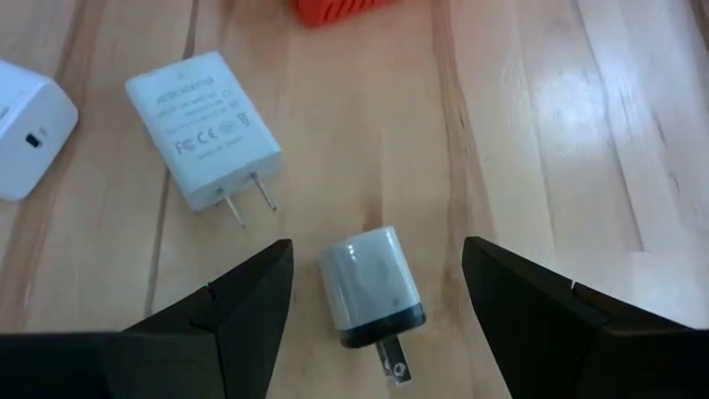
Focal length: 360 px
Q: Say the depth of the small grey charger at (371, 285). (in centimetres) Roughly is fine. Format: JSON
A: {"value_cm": 12}
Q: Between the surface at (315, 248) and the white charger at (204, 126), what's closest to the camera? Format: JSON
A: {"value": "white charger at (204, 126)"}
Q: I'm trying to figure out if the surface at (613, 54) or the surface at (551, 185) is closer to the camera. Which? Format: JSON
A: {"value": "surface at (551, 185)"}
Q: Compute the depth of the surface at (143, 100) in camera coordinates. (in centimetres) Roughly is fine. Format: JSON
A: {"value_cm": 12}
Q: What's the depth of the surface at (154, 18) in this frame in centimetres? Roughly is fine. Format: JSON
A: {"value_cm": 15}
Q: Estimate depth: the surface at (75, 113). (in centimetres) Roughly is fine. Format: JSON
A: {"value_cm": 13}
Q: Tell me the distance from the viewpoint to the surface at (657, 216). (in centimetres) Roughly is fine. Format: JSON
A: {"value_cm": 21}
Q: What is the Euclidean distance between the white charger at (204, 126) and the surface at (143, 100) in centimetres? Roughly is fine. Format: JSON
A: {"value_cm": 2}
